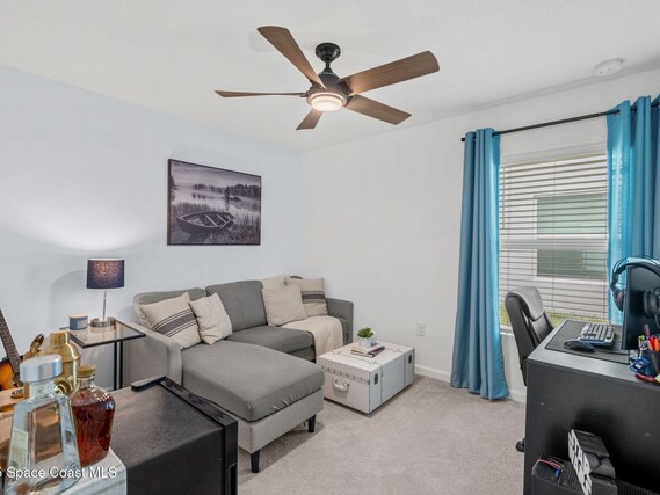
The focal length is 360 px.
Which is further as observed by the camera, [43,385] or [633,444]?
[633,444]

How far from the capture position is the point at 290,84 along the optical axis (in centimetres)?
261

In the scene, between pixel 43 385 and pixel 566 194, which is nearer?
pixel 43 385

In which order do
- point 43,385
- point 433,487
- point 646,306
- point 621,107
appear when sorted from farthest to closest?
1. point 621,107
2. point 433,487
3. point 646,306
4. point 43,385

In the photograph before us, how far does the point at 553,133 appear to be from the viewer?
2781 millimetres

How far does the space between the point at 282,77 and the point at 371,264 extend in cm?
212

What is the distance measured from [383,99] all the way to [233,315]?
2347 mm

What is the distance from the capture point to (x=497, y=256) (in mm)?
2976

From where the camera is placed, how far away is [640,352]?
1448mm

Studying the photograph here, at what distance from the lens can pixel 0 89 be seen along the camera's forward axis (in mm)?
2396

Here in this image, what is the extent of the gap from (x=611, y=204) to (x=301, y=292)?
113 inches

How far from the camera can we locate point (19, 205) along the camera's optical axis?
2.49 m

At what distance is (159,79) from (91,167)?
91 cm

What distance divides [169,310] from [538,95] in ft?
11.0

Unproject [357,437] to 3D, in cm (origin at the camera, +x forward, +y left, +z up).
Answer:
(238, -18, -126)

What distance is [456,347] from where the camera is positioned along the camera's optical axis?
10.3 feet

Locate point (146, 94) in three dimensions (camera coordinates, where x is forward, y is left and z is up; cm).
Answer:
(284, 145, 121)

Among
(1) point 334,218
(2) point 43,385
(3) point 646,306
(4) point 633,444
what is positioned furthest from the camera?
(1) point 334,218

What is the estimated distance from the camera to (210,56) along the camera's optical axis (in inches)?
88.3

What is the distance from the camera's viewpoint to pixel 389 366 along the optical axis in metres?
2.86

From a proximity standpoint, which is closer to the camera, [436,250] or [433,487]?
[433,487]

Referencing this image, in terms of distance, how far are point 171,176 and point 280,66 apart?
1.59m

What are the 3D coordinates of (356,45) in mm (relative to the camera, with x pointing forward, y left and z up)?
(2127, -158, 1194)
